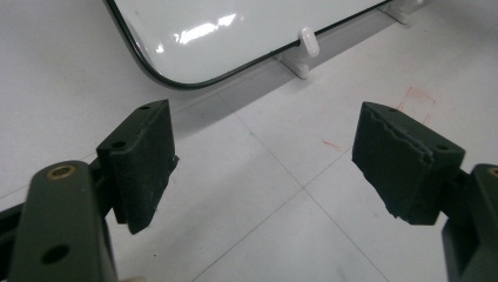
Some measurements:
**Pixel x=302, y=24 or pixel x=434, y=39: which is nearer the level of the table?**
Pixel x=434, y=39.

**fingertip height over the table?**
5.8 cm.

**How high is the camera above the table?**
14.4 cm.

